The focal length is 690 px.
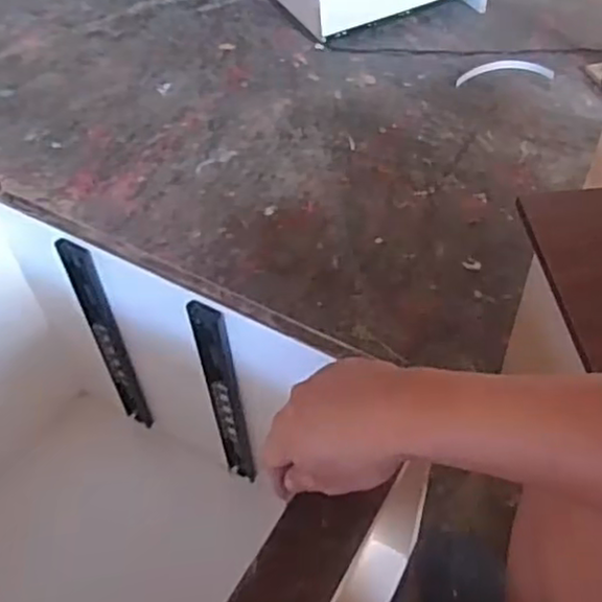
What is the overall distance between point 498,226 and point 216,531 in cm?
72.2

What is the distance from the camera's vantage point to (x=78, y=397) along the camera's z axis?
1110 mm

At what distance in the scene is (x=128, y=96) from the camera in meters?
1.66

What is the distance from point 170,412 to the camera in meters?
1.19

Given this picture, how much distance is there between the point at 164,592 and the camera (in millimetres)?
1187

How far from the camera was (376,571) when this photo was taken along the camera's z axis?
2.968 feet

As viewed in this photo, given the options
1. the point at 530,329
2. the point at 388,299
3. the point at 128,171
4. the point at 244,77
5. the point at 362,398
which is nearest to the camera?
the point at 362,398

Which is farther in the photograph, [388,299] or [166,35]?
[166,35]

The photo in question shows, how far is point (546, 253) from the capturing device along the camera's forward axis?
747 mm

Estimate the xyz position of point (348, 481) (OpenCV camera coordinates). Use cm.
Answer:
(3.5, 11.8, 47.8)

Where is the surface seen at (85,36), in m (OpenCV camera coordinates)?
(-0.549, -0.701, 1.897)

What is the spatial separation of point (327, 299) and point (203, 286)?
547 mm

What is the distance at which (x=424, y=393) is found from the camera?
437mm

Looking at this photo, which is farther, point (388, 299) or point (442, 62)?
point (442, 62)

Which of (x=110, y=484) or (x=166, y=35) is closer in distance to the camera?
(x=110, y=484)

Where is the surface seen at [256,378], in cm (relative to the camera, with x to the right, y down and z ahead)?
(-4.2, 8.1, 79.0)

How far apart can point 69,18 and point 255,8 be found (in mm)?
495

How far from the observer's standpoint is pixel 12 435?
1.05 meters

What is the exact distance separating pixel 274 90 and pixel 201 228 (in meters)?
0.49

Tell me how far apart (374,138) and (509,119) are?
15.34 inches

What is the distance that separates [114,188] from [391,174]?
0.55 metres

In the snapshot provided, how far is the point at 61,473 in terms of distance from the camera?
3.625 ft

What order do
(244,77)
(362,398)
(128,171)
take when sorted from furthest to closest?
(244,77) > (128,171) > (362,398)
